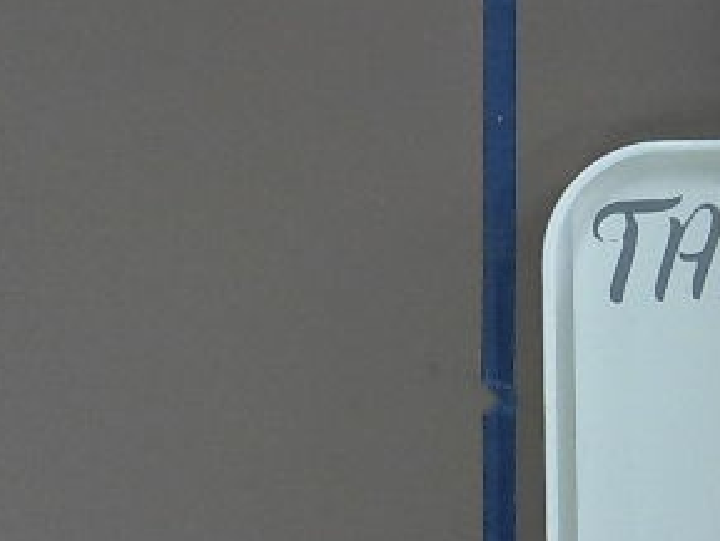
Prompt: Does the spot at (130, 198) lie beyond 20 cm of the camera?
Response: yes

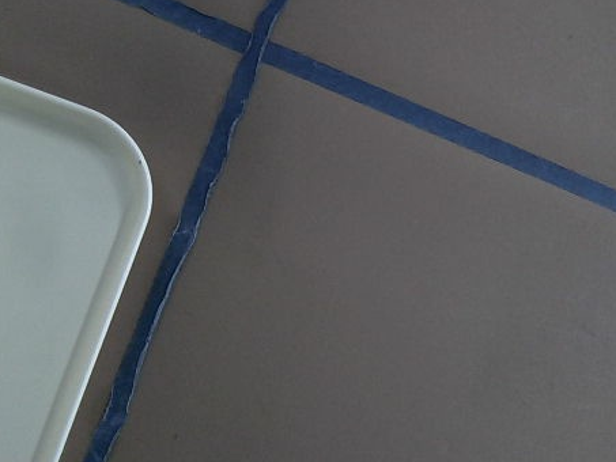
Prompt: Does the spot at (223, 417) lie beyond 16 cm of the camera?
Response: yes

